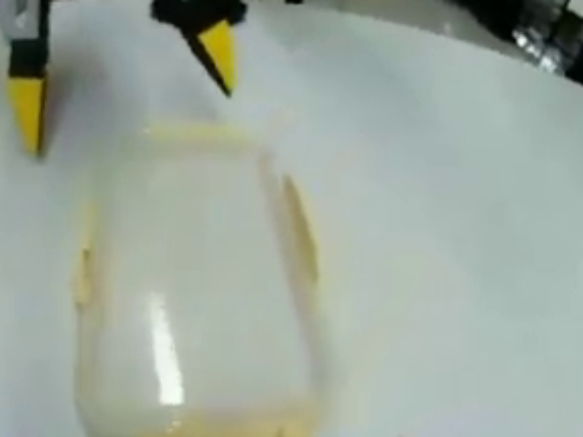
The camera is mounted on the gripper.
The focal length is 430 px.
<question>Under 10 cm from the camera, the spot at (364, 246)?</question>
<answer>No.</answer>
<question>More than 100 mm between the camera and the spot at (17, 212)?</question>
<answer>Yes.</answer>
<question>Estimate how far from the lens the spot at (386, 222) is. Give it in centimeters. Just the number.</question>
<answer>26.0</answer>
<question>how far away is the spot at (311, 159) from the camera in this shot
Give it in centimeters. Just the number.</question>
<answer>28.4</answer>
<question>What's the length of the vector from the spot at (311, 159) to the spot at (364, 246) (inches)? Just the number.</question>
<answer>3.0</answer>
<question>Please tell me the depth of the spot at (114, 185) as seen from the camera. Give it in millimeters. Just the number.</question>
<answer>224</answer>
